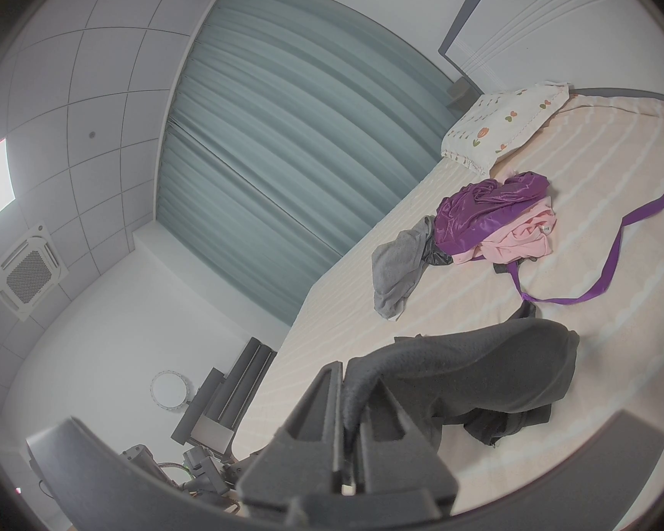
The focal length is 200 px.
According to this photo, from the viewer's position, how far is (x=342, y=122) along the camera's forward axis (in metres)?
1.277

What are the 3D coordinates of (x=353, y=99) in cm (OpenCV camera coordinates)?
(14.1, -119.0, 116.1)

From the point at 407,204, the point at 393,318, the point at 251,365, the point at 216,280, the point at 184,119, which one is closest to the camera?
the point at 393,318

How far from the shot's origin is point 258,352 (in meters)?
2.527

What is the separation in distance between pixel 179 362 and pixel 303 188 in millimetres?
2668

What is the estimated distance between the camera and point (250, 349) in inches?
98.25

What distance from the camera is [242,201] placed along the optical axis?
1902 millimetres

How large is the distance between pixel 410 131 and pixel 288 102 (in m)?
0.964

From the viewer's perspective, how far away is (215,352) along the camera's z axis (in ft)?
8.017

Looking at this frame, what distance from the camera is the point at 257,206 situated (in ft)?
6.214

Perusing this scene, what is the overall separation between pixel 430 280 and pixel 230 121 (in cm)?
203.1

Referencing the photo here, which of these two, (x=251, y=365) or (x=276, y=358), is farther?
(x=251, y=365)

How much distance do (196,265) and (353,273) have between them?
2.622m

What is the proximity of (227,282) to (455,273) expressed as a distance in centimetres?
300.5

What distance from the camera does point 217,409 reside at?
181.5 centimetres

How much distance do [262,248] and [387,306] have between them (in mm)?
1968

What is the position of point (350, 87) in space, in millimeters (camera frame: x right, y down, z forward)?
(116, -1266, 1118)

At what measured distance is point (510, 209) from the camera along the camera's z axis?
0.283 metres

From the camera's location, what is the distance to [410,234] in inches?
21.27

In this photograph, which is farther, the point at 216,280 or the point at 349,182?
the point at 216,280

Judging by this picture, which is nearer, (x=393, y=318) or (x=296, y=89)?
(x=393, y=318)

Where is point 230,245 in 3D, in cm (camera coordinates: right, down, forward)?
(-127.3, -24.4, 233.2)

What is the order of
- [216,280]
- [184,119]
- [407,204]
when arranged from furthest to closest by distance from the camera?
1. [216,280]
2. [184,119]
3. [407,204]
